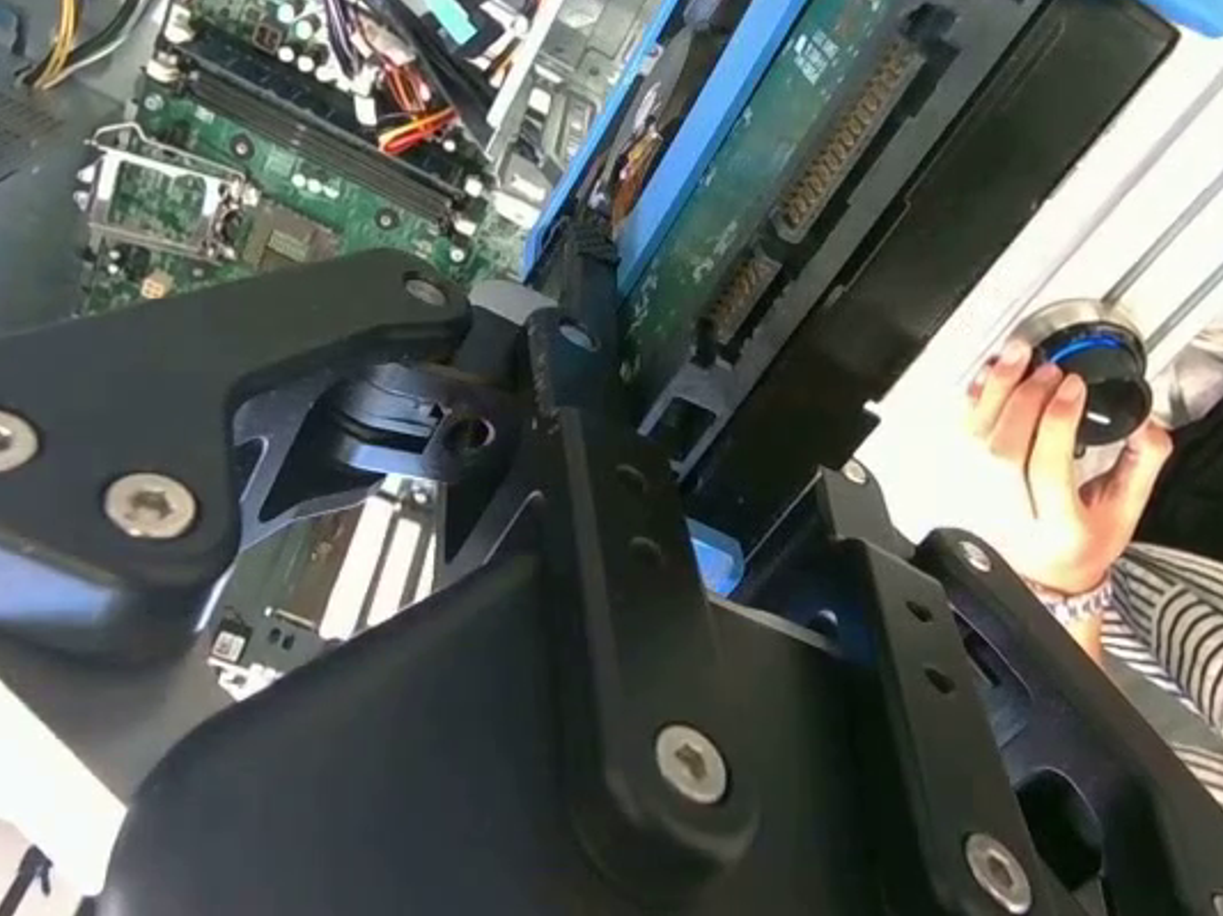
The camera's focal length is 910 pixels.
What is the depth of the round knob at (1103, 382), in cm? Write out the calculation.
Real size ≈ 7.6 cm
Endpoints: (1056, 304), (1134, 431)
Size in pixels = √((1134 - 1056)² + (431 - 304)²) = 149 px
Depth = focal length × real size / size in pixels = 910 × 7.6 / 149 = 46.4 cm
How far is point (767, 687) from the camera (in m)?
0.08
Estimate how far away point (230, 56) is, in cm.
39.6
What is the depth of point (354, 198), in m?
0.44
